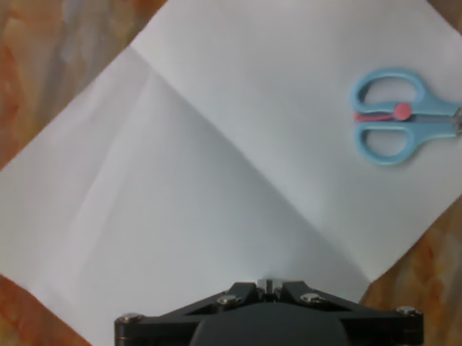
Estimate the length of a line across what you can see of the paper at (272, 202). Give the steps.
Real size ≈ 20.3 cm
Edge pixels: (121, 54), (363, 292)
Size in pixels = √((363 − 121)² + (292 − 54)²) = 339 px
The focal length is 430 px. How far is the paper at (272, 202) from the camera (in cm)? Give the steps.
Depth = focal length × real size ÷ size in pixels = 430 × 20.3 ÷ 339 = 25.7 cm
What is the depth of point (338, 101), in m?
0.26
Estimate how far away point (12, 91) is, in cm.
25.3
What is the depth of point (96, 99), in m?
0.26
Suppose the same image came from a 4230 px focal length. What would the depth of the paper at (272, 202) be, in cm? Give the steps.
Depth = focal length × real size ÷ size in pixels = 4230 × 20.3 ÷ 339 = 253.3 cm
